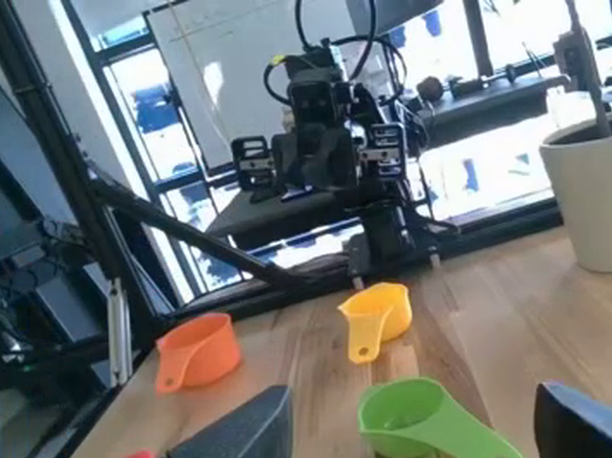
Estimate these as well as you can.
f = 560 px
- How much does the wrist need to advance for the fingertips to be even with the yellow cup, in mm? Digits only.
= 413
